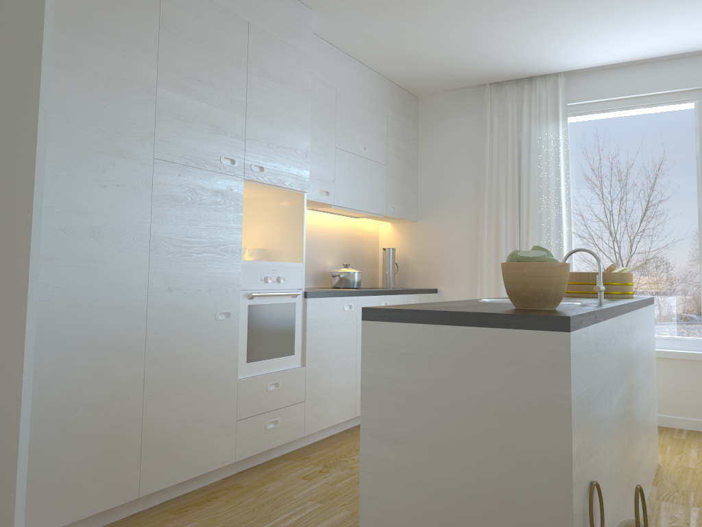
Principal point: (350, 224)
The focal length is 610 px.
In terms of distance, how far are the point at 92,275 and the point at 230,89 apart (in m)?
1.22

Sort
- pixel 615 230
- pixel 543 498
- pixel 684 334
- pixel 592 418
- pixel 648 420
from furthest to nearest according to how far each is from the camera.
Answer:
pixel 615 230 > pixel 684 334 > pixel 648 420 > pixel 592 418 > pixel 543 498

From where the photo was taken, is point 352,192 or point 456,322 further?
point 352,192

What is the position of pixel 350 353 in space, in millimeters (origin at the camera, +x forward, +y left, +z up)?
(4063, 2, -855)

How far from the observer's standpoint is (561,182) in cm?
482

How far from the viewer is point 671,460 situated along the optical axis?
3556 mm

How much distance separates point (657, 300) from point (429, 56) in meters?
2.51

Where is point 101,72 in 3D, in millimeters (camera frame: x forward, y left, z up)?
(2462, 1014, 619)

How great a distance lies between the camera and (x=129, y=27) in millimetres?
2591

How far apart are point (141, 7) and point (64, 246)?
1.10 metres

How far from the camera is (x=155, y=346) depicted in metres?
2.66

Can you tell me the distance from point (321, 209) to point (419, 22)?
4.93 feet

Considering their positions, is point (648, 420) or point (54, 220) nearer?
point (54, 220)

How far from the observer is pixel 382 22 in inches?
156

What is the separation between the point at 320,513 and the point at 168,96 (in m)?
1.99

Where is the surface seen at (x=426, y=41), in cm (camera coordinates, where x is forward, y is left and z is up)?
(428, -53, 129)

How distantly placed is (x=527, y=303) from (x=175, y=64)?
76.1 inches

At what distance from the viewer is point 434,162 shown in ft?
18.0

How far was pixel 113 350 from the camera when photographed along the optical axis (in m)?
2.47

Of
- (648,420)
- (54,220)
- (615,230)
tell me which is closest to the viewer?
(54,220)

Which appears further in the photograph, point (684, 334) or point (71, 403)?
point (684, 334)

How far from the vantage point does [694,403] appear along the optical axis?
4295 mm

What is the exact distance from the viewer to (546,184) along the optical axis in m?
4.87
